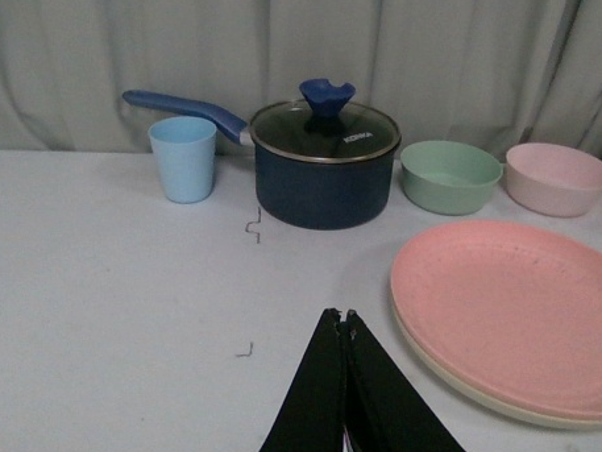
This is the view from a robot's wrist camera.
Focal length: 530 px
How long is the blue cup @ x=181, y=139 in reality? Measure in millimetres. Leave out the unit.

103

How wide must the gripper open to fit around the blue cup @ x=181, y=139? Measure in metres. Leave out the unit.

0.065

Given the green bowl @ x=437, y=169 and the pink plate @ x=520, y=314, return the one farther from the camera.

green bowl

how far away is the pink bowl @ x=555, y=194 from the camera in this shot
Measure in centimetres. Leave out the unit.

59.8

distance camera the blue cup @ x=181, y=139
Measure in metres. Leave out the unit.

0.632

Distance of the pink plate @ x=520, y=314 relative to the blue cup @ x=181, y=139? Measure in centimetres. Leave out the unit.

41.2

